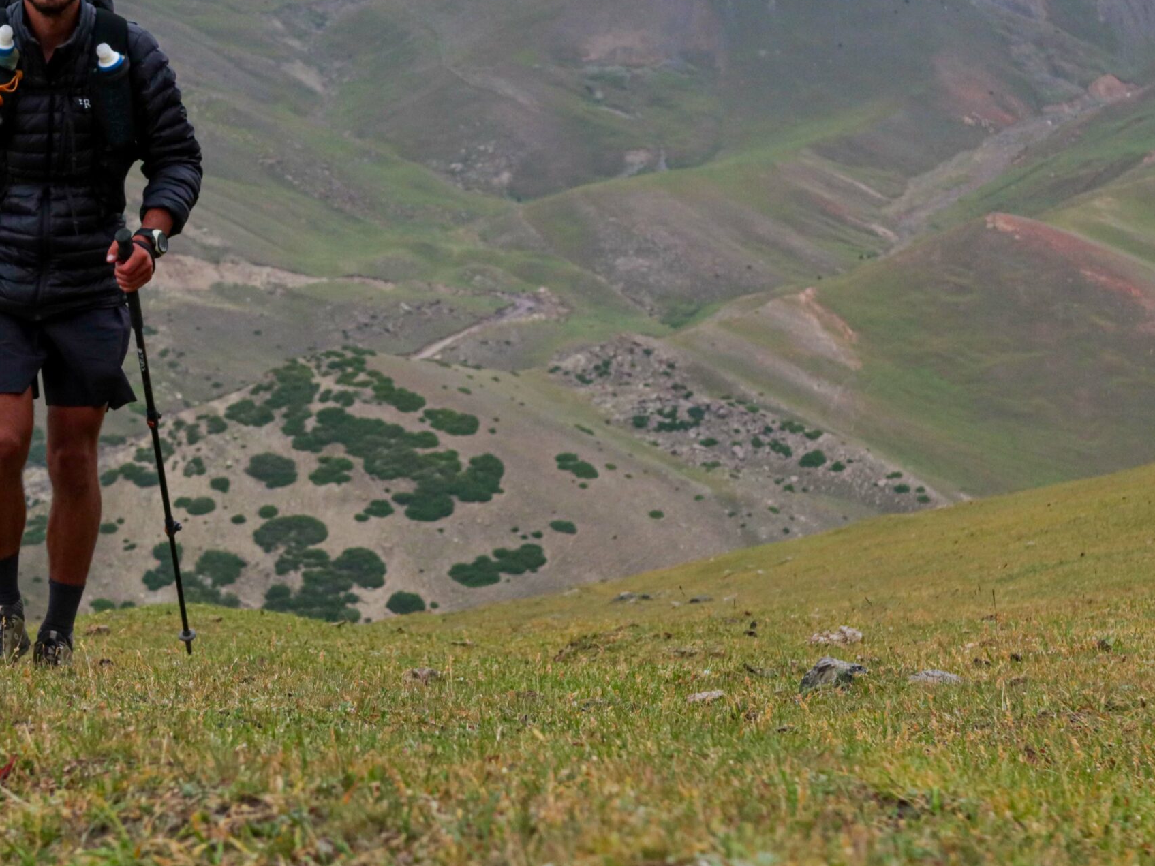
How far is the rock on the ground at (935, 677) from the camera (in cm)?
1074.2
